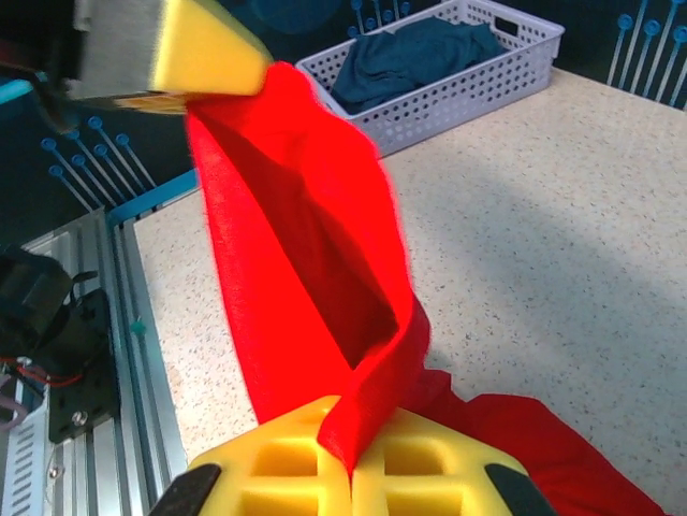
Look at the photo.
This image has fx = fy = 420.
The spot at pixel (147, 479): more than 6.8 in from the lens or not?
Yes.
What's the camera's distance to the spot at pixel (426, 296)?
I'd say 0.44 m.
